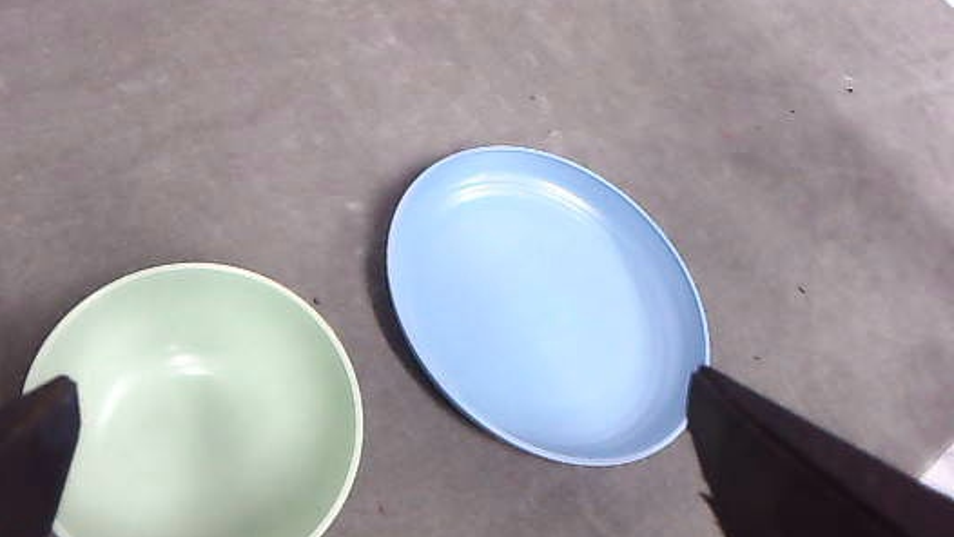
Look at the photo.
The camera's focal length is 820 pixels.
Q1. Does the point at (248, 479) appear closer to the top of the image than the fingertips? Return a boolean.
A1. false

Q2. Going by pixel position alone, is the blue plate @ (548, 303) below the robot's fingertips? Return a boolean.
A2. false

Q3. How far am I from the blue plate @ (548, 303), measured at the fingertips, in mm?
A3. around 375 millimeters

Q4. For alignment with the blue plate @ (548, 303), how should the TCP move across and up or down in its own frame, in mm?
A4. right 94 millimeters / down 158 millimeters

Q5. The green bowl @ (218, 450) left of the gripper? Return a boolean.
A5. true

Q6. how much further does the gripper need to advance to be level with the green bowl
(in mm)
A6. around 208 millimeters

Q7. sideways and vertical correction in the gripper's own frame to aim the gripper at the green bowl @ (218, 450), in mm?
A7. left 78 millimeters / down 170 millimeters

